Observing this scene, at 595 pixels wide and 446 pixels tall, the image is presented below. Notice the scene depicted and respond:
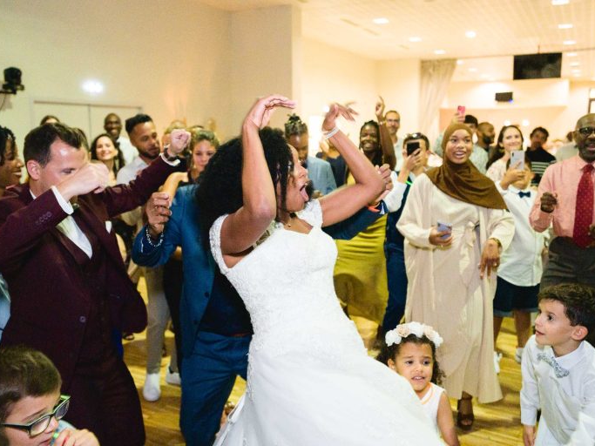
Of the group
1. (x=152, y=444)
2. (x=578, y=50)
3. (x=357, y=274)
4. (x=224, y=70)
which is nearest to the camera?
(x=152, y=444)

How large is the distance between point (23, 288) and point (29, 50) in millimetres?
5339

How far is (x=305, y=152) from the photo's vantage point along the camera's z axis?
4.10 metres

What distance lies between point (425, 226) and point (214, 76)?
670 centimetres

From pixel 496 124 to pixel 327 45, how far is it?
11.7m

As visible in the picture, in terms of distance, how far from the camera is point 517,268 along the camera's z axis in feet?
13.8

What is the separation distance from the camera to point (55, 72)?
6523 mm

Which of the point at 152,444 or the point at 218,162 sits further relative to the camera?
the point at 152,444

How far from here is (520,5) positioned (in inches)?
364

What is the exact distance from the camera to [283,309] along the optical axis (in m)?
1.68

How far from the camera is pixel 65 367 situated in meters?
1.81

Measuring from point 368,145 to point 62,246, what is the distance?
2930 mm

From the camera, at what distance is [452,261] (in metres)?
3.27

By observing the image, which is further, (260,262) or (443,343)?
(443,343)

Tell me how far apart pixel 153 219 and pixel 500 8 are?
9.11 m

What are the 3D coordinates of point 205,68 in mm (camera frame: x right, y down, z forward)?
(-1531, -2562, 8996)

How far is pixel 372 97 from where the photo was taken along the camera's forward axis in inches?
587

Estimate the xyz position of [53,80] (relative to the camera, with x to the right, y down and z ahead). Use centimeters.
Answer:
(-294, -172, 651)

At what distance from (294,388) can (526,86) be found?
824 inches

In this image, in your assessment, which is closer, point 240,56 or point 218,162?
point 218,162

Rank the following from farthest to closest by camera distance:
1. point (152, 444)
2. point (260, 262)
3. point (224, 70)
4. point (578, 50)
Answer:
point (578, 50)
point (224, 70)
point (152, 444)
point (260, 262)

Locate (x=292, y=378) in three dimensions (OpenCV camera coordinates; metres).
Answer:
(-0.02, 0.45, 1.57)

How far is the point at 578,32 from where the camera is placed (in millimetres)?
11667
